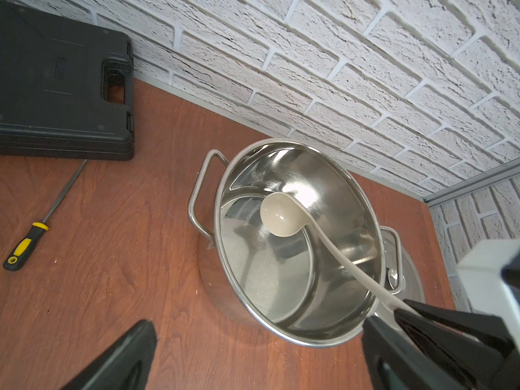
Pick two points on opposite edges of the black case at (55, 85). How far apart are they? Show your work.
Physical span ≈ 22.8 cm
Edge pixels: (41, 156), (70, 19)
Apparent span = √((70 − 41)² + (156 − 19)²) = 140 px
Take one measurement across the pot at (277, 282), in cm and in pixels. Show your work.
Physical span ≈ 25.8 cm
Edge pixels: (261, 326), (326, 155)
Apparent span = √((326 − 261)² + (326 − 155)²) = 183 px
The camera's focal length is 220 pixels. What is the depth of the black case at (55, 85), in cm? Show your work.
Distance from the camera = focal length × physical span / apparent span = 220 × 22.8 / 140 = 35.8 cm
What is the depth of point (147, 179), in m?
0.395
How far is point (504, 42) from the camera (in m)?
0.377
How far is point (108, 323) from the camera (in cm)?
30.4
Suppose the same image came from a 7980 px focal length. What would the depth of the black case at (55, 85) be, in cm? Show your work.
Distance from the camera = focal length × physical span / apparent span = 7980 × 22.8 / 140 = 1299.6 cm
